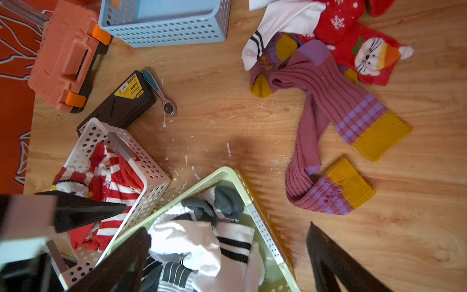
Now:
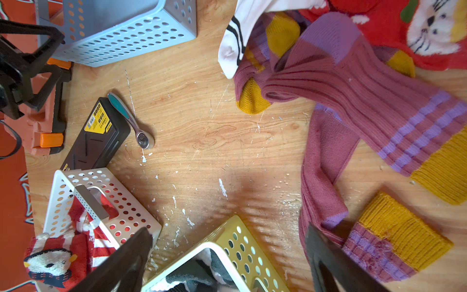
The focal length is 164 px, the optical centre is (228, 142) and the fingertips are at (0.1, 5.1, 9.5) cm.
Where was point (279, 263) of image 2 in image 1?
[264, 207]
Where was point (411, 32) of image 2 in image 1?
[357, 60]
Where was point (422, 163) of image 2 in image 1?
[359, 136]
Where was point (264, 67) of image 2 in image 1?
[271, 67]
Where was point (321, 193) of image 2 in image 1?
[308, 150]
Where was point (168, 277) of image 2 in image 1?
[184, 201]
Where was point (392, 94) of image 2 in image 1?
[345, 91]
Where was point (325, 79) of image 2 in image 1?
[309, 74]
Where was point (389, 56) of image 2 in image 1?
[345, 71]
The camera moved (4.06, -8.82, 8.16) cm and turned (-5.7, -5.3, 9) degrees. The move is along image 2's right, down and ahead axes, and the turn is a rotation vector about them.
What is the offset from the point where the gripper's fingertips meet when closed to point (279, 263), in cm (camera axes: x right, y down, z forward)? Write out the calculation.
Same point in image 1: (264, 207)
Lens distortion: small
Without the rotation = (264, 207) rotated by (5.7, 5.3, -9) degrees = (287, 183)
Disparity in y = 183 - 263 = -80 px
Pixels from centre = 183 - 142 = 41 px
Depth = (focal length · move down - pixels from centre · move ahead) / disparity = (164 · (-8.82) - 41 · 8.16) / (-80) = (-1446.48 - 334.56) / (-80) = -1781.04 / (-80) = 22.3 cm
Right of the camera ≈ 7.0 cm
Down from the camera ≈ 15.5 cm
Offset = (right, down, depth) - fingertips = (7.0, 15.5, 22.3) - (0.1, 5.1, 9.5) = (6.9, 10.4, 12.8) cm
If I closed now, would that point be between the fingertips? no
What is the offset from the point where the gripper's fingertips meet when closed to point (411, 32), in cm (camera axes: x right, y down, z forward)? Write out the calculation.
Same point in image 1: (357, 60)
Lens distortion: small
Without the rotation = (357, 60) rotated by (5.7, 5.3, -9) degrees = (375, 6)
Disparity in x = 375 - 411 = -36 px
Pixels from centre = 375 - 228 = 147 px
Depth = (focal length · move right - pixels from centre · move ahead) / disparity = (164 · 4.06 - 147 · 8.16) / (-36) = (665.84 - 1199.52) / (-36) = -533.68 / (-36) = 14.8 cm
Right of the camera ≈ 16.7 cm
Down from the camera ≈ -9.3 cm
Offset = (right, down, depth) - fingertips = (16.7, -9.3, 14.8) - (0.1, 5.1, 9.5) = (16.6, -14.4, 5.3) cm
If I closed now, would that point be between the fingertips? no
